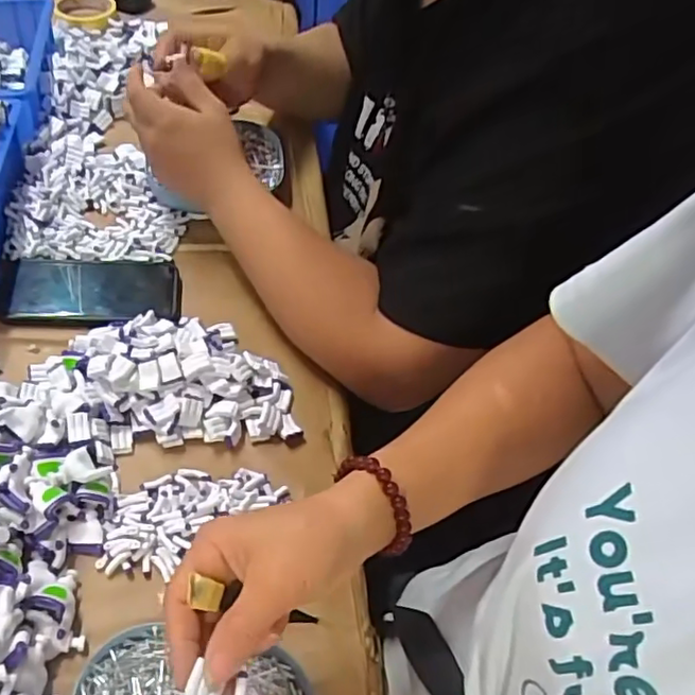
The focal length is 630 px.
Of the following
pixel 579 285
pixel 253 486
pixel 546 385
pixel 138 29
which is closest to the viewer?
pixel 579 285

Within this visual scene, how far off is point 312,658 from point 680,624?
0.246 m

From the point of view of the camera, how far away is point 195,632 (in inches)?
10.97

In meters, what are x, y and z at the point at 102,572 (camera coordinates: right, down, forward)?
(-0.171, 0.157, 0.400)

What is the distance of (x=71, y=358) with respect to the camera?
490 millimetres

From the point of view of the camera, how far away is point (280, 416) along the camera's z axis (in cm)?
51.0

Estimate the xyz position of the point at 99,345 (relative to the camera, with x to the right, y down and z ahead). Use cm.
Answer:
(-20.6, -0.2, 49.1)

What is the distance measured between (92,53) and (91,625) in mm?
721

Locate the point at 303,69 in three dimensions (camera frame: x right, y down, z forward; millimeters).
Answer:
(-63, -301, 755)

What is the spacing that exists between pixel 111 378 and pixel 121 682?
0.228 m

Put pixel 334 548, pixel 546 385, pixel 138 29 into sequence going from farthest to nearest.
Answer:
pixel 138 29, pixel 546 385, pixel 334 548

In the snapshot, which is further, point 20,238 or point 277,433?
point 20,238

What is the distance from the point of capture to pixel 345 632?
411 mm

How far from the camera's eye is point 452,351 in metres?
0.502

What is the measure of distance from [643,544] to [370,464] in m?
0.134

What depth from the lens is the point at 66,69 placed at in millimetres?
776

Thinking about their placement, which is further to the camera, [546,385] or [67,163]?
[67,163]

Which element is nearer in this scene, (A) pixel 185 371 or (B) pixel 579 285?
(B) pixel 579 285

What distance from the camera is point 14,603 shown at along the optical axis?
13.47 inches

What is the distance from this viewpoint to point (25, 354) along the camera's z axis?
514 millimetres

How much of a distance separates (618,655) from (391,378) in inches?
12.76

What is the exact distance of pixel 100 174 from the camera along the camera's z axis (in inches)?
26.71

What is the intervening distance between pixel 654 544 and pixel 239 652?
0.166m
